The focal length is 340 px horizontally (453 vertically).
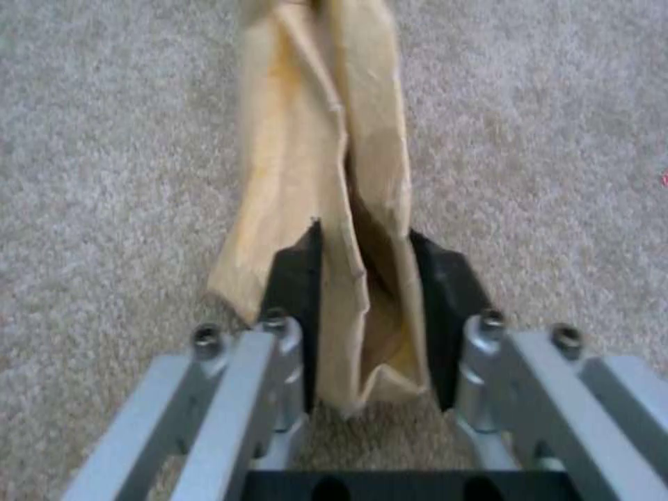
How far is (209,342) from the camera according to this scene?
77mm

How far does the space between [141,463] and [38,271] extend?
123 millimetres

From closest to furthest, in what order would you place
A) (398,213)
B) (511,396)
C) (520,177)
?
1. (511,396)
2. (398,213)
3. (520,177)

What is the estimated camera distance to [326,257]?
0.13m

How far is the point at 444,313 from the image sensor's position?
0.299ft

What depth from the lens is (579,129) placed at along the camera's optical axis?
0.751ft

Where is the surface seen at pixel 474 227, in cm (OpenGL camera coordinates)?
(7.8, 1.0, -18.9)

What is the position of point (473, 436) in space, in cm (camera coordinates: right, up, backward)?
(3.5, -3.5, -8.6)

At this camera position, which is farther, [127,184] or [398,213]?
[127,184]

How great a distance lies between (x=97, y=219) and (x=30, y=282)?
0.03 metres

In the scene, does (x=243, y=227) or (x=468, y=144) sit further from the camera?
(x=468, y=144)

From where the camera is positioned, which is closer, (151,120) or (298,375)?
(298,375)

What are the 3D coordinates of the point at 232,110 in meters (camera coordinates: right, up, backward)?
(-0.058, 0.060, -0.191)

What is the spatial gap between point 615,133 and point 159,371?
29.1 cm

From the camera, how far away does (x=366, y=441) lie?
144 millimetres

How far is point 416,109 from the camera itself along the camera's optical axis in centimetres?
21.8

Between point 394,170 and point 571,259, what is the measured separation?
0.13 meters

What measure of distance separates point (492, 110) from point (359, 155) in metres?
0.14

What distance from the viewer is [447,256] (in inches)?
4.19

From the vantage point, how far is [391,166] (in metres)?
0.12

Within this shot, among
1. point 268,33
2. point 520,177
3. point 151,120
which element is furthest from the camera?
point 520,177

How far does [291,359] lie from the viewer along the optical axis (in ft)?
0.26

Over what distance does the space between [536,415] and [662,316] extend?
0.17 metres
